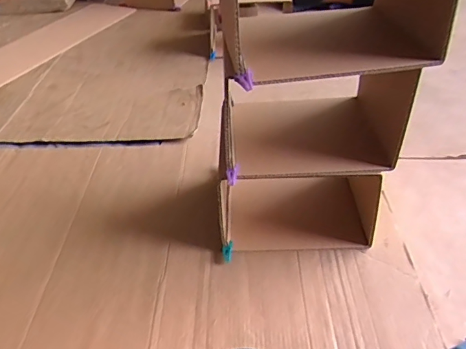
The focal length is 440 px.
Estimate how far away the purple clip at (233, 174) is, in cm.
76.6
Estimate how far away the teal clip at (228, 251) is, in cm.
89.3
